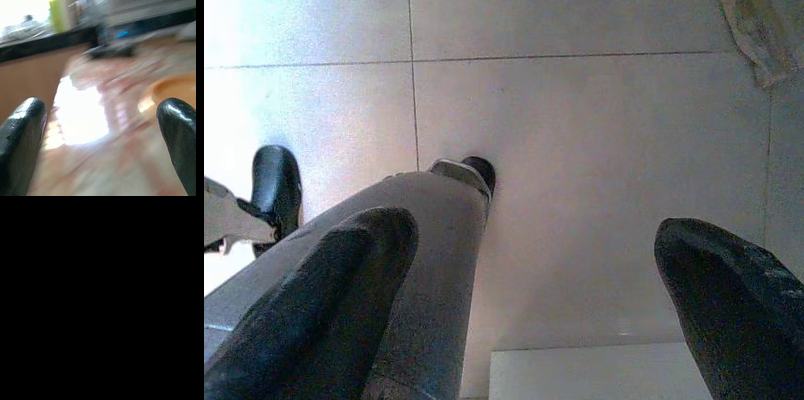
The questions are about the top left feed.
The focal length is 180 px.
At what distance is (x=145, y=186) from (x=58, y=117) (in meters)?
0.215

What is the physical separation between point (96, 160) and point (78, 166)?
1.00 inches

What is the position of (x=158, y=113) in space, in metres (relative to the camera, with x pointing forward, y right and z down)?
(0.107, 0.036, 0.009)

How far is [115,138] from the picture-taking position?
276 mm

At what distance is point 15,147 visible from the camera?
6.1 cm

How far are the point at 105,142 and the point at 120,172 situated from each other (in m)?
0.064

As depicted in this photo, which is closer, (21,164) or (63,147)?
(21,164)

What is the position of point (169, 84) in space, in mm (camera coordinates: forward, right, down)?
(283, 112, -22)

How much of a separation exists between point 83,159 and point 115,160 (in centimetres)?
4.5

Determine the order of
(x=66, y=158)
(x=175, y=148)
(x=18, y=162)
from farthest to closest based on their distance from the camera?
(x=66, y=158)
(x=175, y=148)
(x=18, y=162)

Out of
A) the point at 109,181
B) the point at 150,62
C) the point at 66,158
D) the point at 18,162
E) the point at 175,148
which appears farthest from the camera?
the point at 150,62

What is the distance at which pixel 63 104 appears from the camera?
0.397 m

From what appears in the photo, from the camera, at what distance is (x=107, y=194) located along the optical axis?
7.36 inches

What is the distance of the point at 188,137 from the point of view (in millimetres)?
73

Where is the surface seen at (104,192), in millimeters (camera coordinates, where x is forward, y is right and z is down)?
(190, 7, 103)

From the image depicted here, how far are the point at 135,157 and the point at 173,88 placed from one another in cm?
12.7

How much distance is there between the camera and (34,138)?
0.266 ft

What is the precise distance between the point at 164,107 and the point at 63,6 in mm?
1098

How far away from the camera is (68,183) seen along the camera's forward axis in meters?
0.210

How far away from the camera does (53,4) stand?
1.014 metres

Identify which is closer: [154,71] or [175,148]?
[175,148]

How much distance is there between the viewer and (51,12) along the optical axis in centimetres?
104.1
